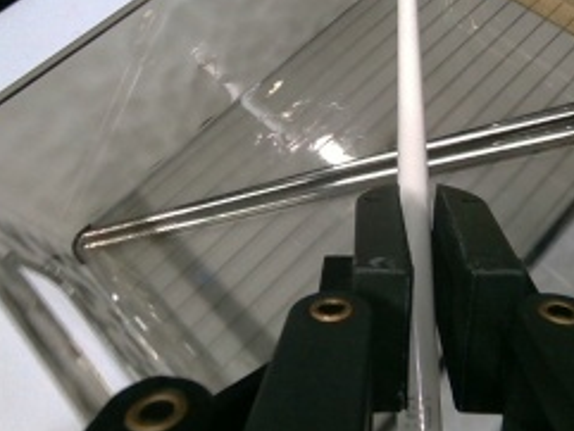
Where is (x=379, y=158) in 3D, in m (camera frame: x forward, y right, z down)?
(0.218, 0.040, -0.025)

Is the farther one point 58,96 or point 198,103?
point 198,103

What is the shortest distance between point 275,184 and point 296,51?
0.243 ft

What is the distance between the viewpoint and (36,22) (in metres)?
0.306

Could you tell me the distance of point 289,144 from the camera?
235mm

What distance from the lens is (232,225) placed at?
0.741 ft

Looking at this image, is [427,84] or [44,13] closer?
[427,84]

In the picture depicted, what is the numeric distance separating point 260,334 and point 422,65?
5.54 inches

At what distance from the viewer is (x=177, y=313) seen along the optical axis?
0.217m

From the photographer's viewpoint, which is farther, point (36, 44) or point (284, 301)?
point (36, 44)

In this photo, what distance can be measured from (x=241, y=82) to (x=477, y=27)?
11.7 cm

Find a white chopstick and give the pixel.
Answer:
(408, 70)

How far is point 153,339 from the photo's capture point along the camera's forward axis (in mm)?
215

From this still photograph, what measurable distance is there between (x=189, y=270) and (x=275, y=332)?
0.151 feet

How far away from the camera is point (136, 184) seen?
0.245 metres

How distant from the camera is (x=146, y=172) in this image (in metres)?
0.244

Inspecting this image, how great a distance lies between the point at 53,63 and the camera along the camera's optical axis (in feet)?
0.605

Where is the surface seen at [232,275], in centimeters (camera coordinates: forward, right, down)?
(21.8, -2.1, 2.4)
